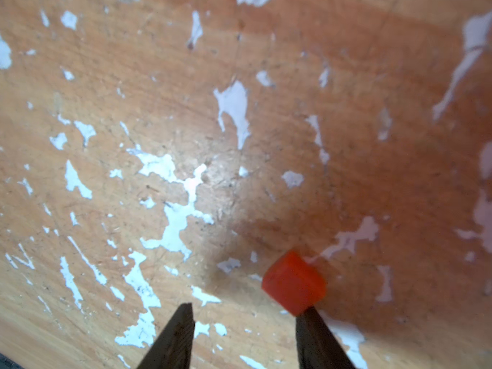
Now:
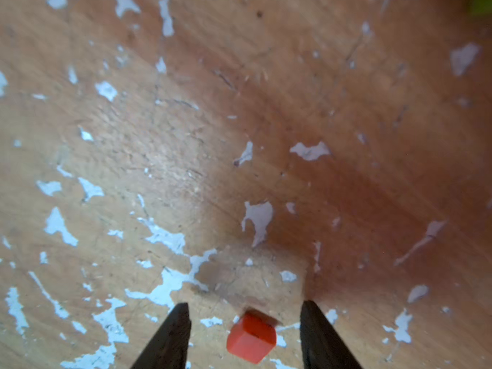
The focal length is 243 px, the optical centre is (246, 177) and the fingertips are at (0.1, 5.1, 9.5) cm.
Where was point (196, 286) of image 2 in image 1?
[200, 219]
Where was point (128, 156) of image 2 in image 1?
[101, 82]
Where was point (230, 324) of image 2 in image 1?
[250, 266]
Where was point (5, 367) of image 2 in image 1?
[78, 347]
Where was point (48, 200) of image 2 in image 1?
[61, 154]
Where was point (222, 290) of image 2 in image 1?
[226, 217]
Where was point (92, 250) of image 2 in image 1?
[104, 200]
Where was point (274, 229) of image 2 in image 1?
[255, 115]
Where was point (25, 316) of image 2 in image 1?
[77, 287]
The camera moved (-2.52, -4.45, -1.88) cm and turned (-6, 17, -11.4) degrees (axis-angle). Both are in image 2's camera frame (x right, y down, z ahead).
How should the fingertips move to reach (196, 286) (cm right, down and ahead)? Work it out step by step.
In image 1: (200, 219)
Lens distortion: small
Corrected for the turn = (200, 219) rotated by (6, -17, 11.4) degrees = (114, 178)
Disparity in y = 178 - 286 = -108 px
Pixels from centre = 178 - 177 = 1 px
Depth = (focal length * move down - pixels from centre * move ahead) / disparity = (243 * (-4.45) - 1 * (-1.88)) / (-108) = (-1081.35 - (-1.88)) / (-108) = -1079.47 / (-108) = 10.0 cm
Right of the camera ~ -2.0 cm
Down from the camera ~ 4.2 cm
Offset = (right, down, depth) - fingertips = (-2.0, 4.2, 10.0) - (0.1, 5.1, 9.5) = (-2.1, -0.9, 0.5) cm
Between the fingers? maybe
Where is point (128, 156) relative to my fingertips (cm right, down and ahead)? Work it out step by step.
In image 1: (101, 82)
Lens distortion: small
Corrected for the turn = (101, 82) rotated by (6, -17, 11.4) degrees = (-1, -26)
Disparity in y = -26 - 156 = -182 px
Pixels from centre = -26 - 177 = -203 px
Depth = (focal length * move down - pixels from centre * move ahead) / disparity = (243 * (-4.45) - (-203) * (-1.88)) / (-182) = (-1081.35 - 381.64) / (-182) = -1462.99 / (-182) = 8.0 cm
Right of the camera = (x - centre x) * depth / focal length = (128 - 246) * 8.0 / 243 = -3.9 cm
Down from the camera = (y - centre y) * depth / focal length = (156 - 177) * 8.0 / 243 = -0.7 cm
Offset = (right, down, depth) - fingertips = (-3.9, -0.7, 8.0) - (0.1, 5.1, 9.5) = (-4.0, -5.8, -1.5) cm
Between the fingers? no
